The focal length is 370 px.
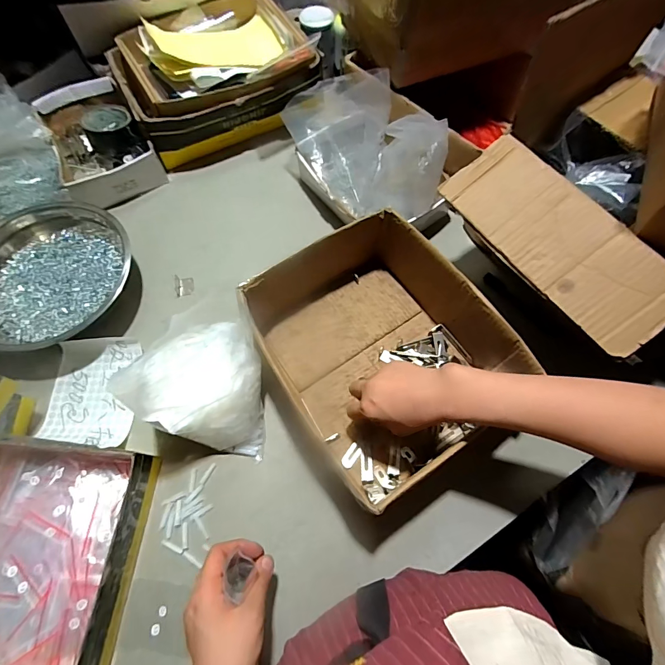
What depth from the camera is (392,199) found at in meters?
0.60

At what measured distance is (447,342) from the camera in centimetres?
55.9

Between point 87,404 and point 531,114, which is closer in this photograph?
point 531,114

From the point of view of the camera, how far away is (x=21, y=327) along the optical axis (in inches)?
21.89

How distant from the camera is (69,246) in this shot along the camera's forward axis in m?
0.62

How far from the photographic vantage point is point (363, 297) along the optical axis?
58.8cm

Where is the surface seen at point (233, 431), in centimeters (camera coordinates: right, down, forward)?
(-12.6, 12.6, 47.7)

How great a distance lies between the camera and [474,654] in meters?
0.25

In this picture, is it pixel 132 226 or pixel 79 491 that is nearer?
pixel 79 491

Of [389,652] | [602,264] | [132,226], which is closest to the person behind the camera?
[389,652]

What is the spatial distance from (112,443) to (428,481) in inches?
16.67

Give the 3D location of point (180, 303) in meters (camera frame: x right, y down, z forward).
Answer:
(-0.246, -0.047, 0.605)

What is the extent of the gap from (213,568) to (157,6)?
886 mm

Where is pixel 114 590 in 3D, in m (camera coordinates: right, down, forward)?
(-0.236, 0.280, 0.405)

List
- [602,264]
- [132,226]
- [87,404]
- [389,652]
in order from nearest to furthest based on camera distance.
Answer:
[389,652], [602,264], [87,404], [132,226]

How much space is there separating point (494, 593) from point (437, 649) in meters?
0.18

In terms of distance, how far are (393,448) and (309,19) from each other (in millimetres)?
775

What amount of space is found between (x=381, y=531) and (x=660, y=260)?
43.8 centimetres

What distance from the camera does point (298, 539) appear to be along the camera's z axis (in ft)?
1.53

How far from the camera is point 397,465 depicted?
1.608 ft

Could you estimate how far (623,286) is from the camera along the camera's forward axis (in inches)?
16.00

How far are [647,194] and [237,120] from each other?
0.63 metres

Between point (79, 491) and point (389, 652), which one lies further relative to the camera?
point (79, 491)
